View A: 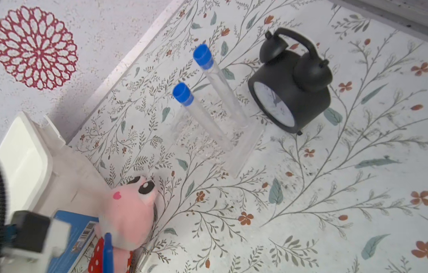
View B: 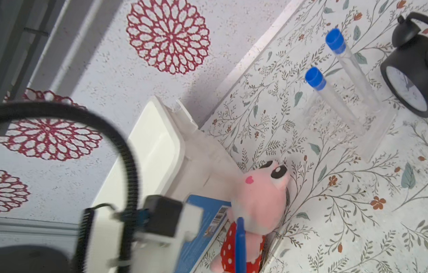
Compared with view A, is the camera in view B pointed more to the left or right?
left
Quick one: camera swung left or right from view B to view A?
right
